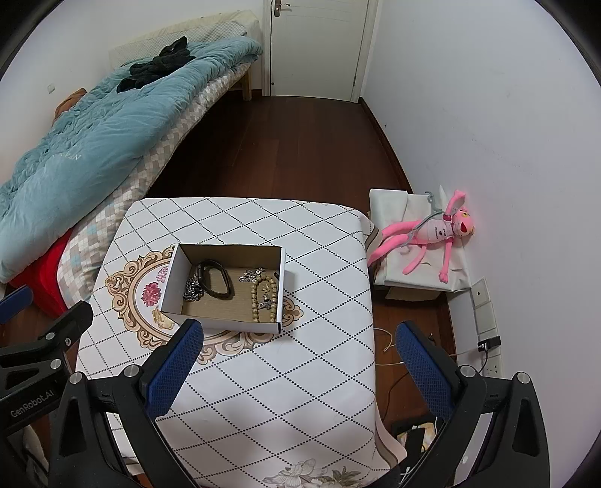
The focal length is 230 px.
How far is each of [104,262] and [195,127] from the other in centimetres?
150.7

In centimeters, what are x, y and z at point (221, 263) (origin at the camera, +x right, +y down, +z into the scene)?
(-13.5, 1.4, 38.6)

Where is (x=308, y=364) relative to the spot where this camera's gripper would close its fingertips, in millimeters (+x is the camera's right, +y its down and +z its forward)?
(14, 129, 195)

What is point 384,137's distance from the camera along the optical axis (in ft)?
4.552

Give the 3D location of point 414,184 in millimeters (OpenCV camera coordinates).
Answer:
(598, -365, 1054)

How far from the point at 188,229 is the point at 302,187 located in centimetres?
81.0

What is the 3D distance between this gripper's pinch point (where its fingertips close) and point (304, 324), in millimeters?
241

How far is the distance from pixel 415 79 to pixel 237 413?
1496mm

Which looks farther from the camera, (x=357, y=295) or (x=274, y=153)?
(x=274, y=153)

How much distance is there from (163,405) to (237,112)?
2.024 meters

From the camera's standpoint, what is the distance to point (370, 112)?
1.628 meters

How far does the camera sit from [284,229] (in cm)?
45.3

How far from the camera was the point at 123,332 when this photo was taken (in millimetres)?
316

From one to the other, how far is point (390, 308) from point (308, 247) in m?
0.562

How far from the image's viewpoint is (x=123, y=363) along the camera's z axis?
28.6 cm

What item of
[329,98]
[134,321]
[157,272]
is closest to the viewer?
[134,321]

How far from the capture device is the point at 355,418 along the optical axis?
0.280 m

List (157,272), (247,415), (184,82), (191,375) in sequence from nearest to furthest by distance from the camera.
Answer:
(247,415) → (191,375) → (157,272) → (184,82)

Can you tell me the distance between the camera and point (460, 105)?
580 millimetres

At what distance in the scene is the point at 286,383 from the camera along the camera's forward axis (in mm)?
308

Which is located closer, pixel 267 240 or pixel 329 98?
pixel 267 240

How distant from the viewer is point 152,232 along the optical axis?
43.0cm

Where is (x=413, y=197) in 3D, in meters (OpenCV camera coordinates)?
(0.468, -0.235, 0.842)

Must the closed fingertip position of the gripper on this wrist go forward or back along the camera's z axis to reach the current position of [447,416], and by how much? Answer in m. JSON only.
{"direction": "back", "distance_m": 0.075}

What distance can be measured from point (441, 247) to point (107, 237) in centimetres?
104.6

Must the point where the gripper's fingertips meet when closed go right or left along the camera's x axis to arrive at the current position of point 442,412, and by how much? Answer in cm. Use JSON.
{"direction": "right", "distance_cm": 5.2}

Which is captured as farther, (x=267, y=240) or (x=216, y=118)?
(x=216, y=118)
